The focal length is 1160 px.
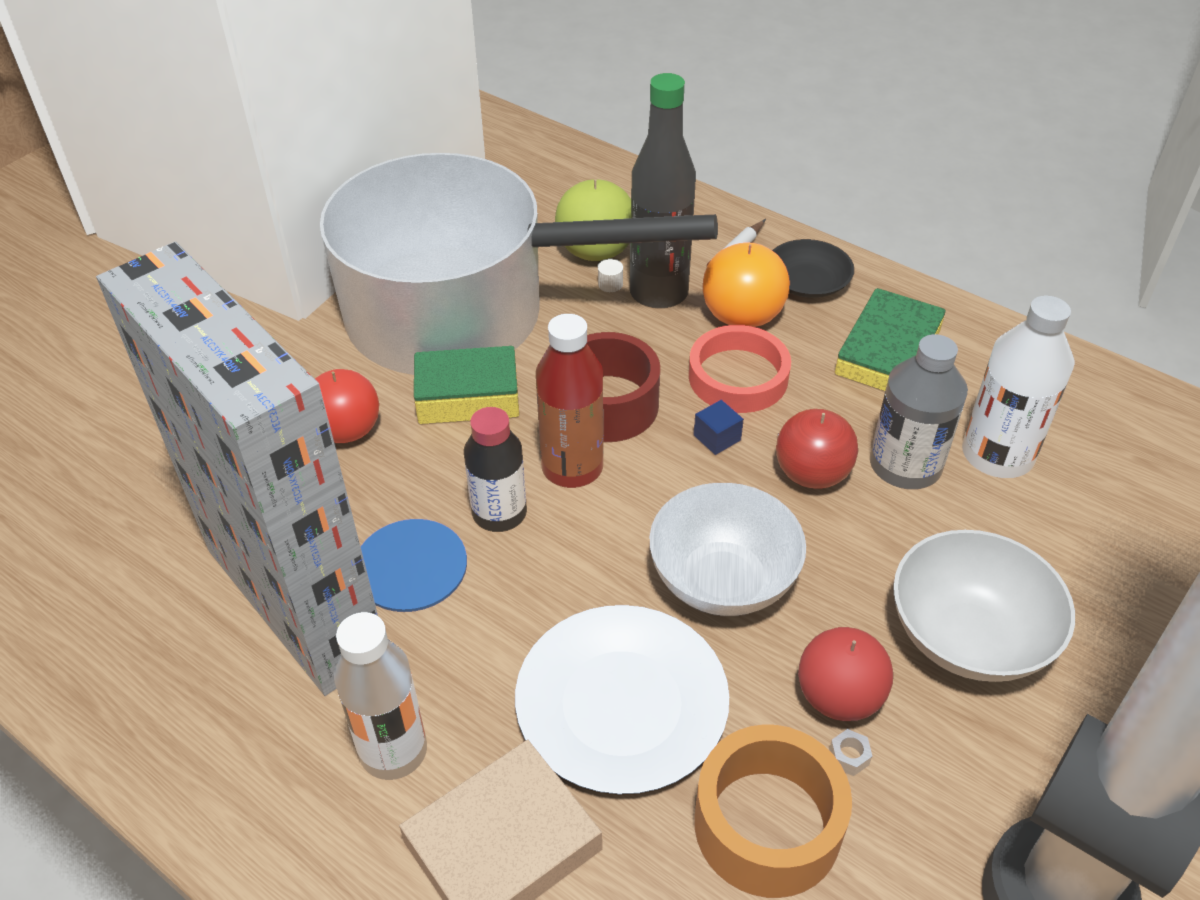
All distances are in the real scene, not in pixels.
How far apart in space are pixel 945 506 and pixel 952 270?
1.465m

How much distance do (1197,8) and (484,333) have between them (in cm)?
280.7

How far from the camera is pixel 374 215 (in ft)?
3.807

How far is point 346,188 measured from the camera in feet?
3.651

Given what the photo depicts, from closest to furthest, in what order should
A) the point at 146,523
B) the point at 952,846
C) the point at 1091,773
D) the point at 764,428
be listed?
the point at 1091,773, the point at 952,846, the point at 146,523, the point at 764,428

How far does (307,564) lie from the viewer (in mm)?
763

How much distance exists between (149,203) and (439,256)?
0.288 m

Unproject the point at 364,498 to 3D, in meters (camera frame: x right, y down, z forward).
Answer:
(-0.201, 0.041, 0.994)

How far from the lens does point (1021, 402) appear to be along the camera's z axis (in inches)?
37.01

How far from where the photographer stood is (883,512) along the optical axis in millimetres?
980

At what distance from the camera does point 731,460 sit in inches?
40.21

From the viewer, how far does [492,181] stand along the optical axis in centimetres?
114.7

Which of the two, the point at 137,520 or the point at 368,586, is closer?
the point at 368,586

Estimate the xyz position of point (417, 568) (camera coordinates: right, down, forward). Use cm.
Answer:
(-14.7, 9.5, 93.8)

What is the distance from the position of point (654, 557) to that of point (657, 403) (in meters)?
0.199

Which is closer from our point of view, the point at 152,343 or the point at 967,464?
the point at 152,343

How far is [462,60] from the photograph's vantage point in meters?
1.227
